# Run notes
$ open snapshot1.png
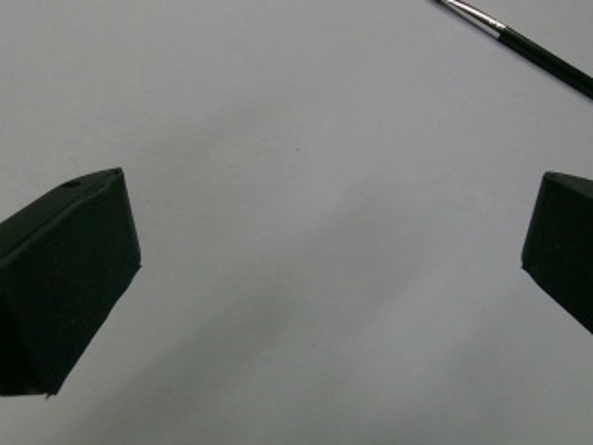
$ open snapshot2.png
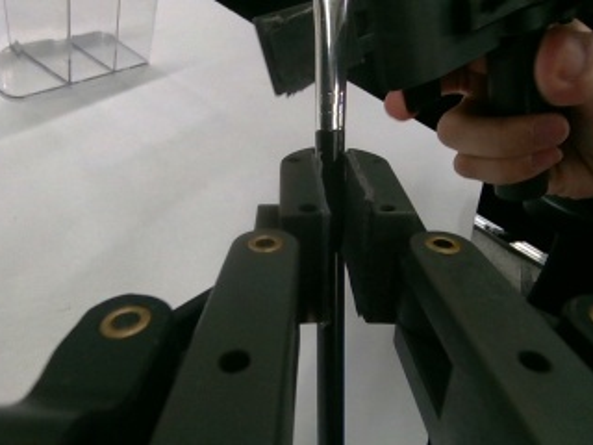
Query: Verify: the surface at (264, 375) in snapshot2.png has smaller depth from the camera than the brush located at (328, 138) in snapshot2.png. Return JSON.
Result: {"answer": true}
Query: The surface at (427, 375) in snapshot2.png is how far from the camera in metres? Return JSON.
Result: {"answer_m": 0.071}
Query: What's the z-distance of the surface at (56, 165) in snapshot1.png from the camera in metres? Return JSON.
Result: {"answer_m": 0.172}
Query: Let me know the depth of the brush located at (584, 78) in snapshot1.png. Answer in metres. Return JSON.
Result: {"answer_m": 0.215}
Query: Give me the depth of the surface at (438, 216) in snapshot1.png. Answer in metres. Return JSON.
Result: {"answer_m": 0.175}
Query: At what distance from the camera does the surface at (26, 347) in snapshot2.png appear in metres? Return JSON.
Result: {"answer_m": 0.172}
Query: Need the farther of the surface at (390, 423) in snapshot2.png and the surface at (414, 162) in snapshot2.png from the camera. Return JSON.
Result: {"answer": "surface at (414, 162) in snapshot2.png"}
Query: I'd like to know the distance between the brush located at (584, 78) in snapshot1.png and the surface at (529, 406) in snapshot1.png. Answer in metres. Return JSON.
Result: {"answer_m": 0.178}
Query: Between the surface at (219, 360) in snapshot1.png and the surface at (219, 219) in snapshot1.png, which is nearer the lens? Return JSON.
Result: {"answer": "surface at (219, 360) in snapshot1.png"}
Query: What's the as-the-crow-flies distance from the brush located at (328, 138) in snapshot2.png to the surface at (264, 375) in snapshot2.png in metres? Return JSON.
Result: {"answer_m": 0.062}
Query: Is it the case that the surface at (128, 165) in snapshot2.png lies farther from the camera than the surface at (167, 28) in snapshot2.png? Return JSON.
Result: {"answer": false}
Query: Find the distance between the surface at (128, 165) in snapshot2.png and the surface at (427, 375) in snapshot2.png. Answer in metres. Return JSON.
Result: {"answer_m": 0.246}
